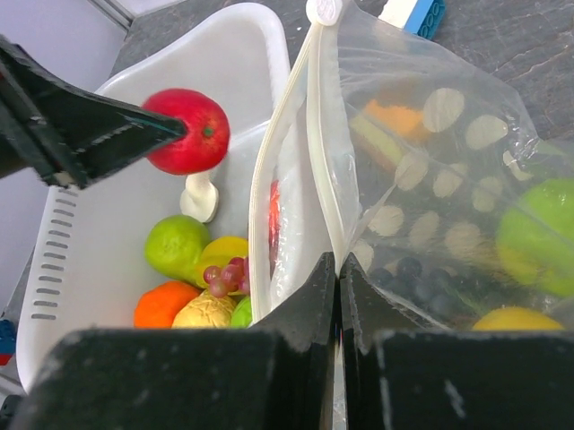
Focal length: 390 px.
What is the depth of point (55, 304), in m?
0.357
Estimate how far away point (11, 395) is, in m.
0.537
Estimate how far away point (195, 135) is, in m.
0.313
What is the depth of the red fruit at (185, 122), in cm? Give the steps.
Physical size ≈ 6.7 cm
Edge pixels: (182, 89), (191, 173)
Size in pixels = √((191 - 182)² + (173 - 89)²) = 84 px
Distance = focal length × physical size / size in pixels = 390 × 6.7 / 84 = 31.1 cm
